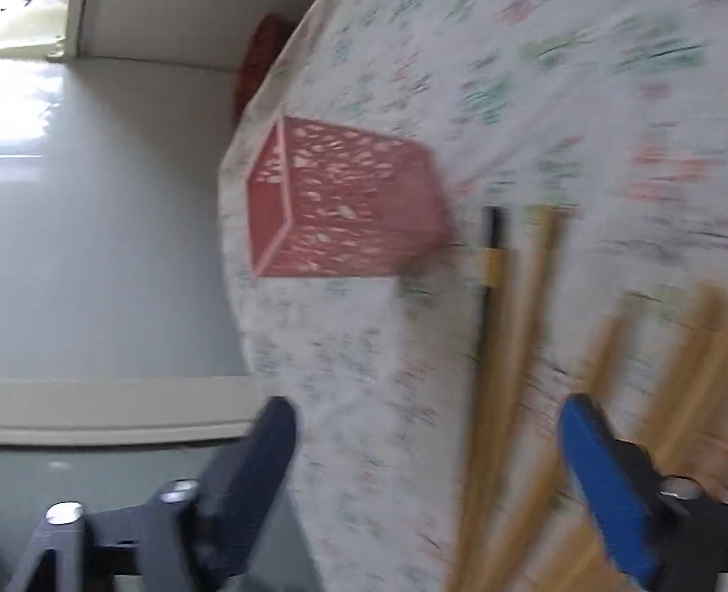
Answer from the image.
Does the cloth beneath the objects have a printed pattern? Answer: Yes, the cloth has a printed pattern.
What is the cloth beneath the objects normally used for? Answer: Covering a surface
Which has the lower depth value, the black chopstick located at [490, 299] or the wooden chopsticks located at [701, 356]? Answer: wooden chopsticks
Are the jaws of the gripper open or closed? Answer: Open
